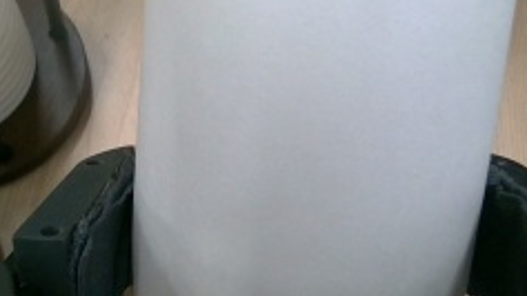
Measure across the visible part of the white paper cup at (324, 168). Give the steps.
True size ≈ 5.5 cm
Edge pixels: (138, 155), (484, 180)
Apparent size = √((484 − 138)² + (180 − 155)²) = 347 px
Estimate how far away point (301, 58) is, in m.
0.062
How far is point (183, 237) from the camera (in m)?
0.074
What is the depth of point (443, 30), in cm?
6.3
